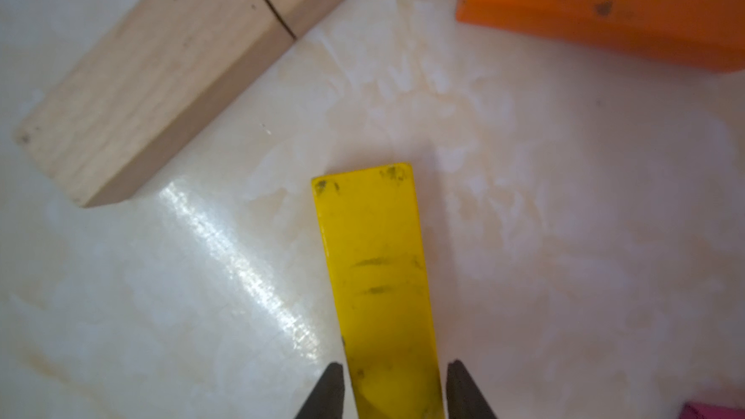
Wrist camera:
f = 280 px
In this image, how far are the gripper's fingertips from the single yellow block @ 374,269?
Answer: 0.039 m
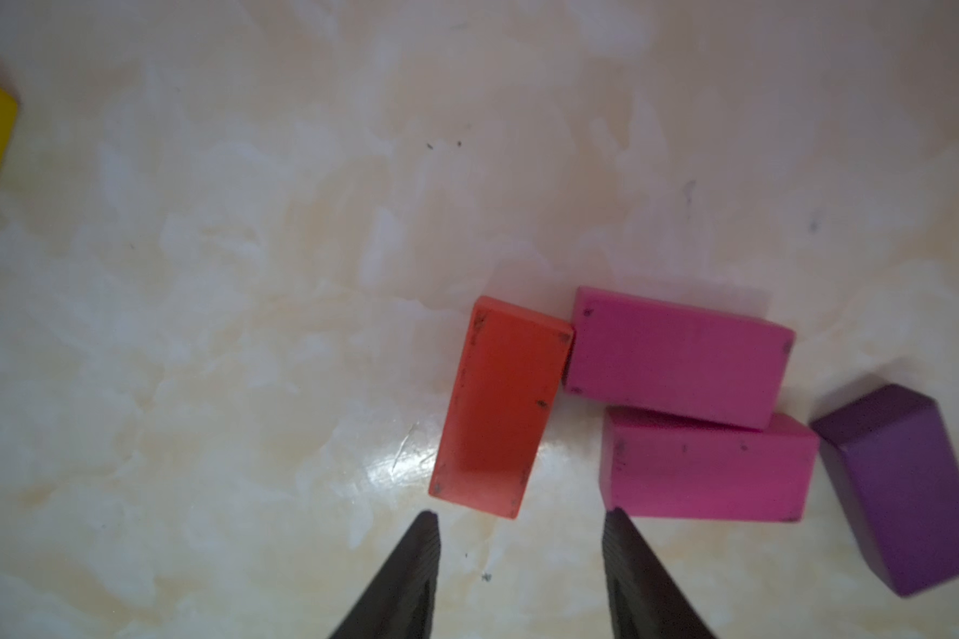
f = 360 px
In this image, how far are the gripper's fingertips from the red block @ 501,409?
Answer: 0.030 m
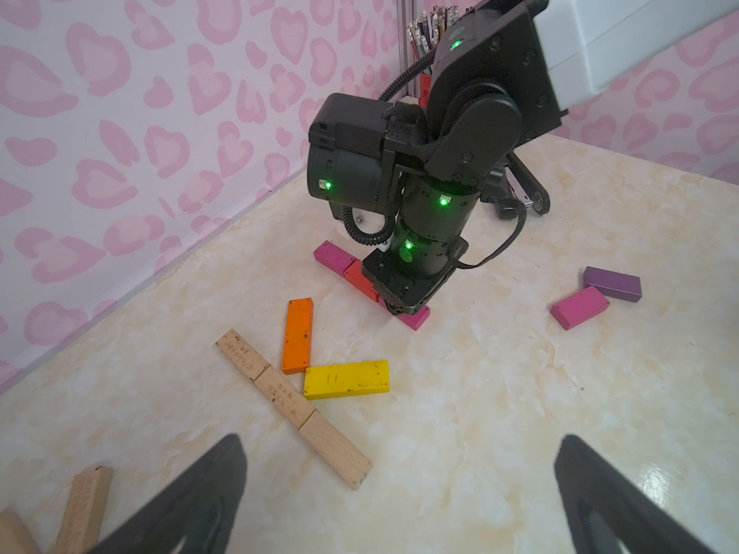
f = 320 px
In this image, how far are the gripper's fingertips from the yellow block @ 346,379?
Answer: 0.261 m
